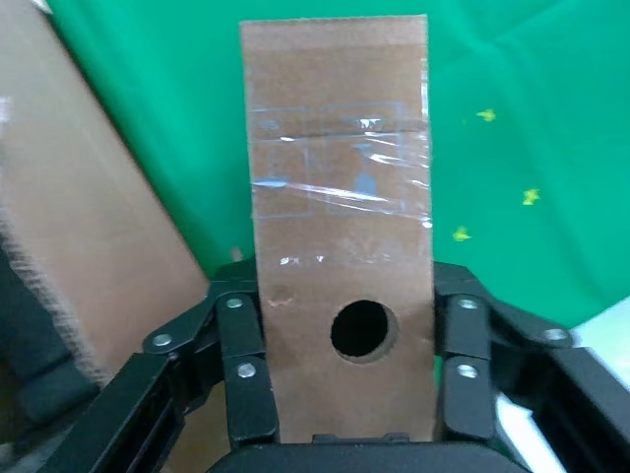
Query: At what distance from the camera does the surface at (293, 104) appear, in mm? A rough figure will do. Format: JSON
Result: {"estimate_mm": 121}
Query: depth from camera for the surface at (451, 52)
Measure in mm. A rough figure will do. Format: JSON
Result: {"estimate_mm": 353}
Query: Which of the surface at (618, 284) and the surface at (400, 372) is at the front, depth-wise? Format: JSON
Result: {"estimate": "surface at (400, 372)"}
